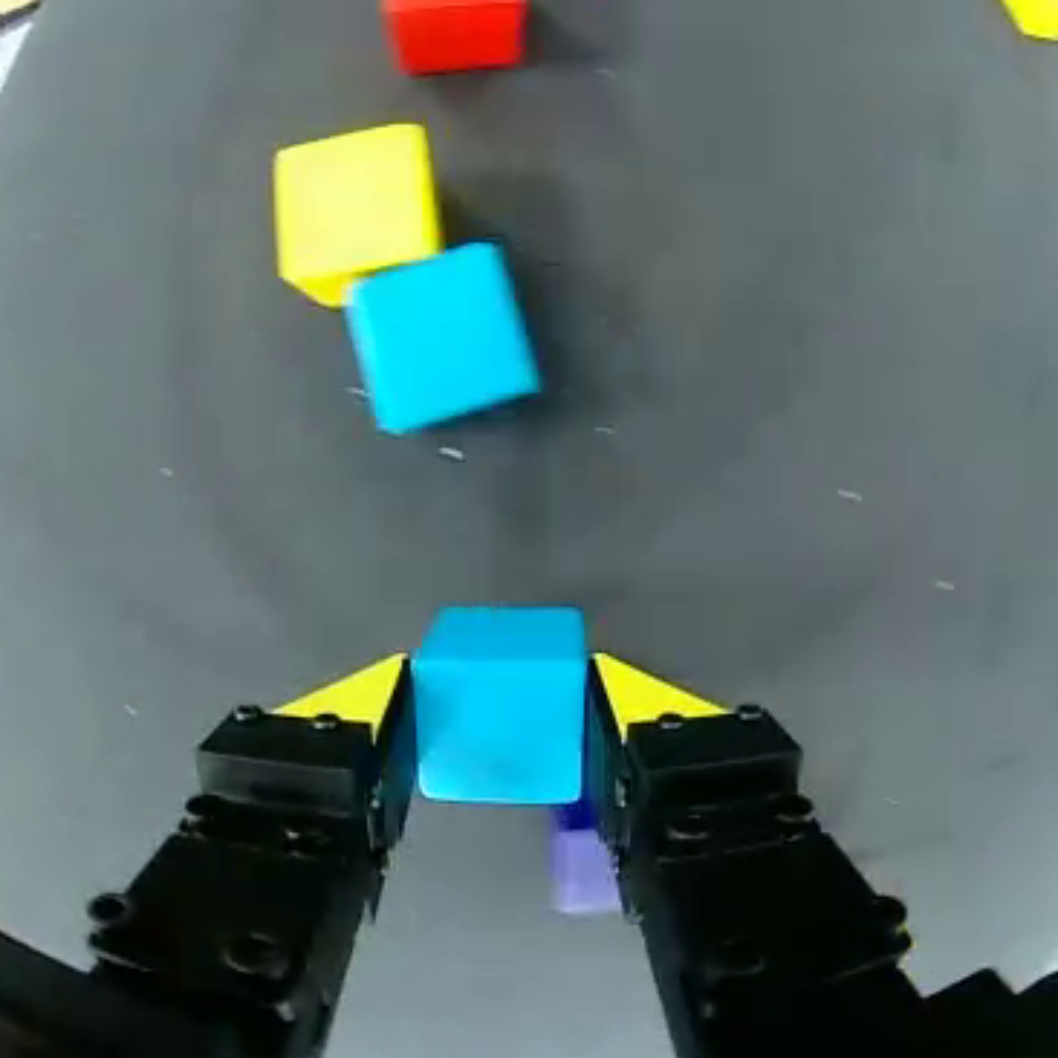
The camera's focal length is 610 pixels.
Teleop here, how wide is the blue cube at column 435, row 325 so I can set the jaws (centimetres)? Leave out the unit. 3.1
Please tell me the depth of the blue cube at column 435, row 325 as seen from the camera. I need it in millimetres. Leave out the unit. 112
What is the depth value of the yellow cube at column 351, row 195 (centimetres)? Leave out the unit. 11.0
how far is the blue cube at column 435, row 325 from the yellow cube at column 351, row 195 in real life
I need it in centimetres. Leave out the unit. 3.2
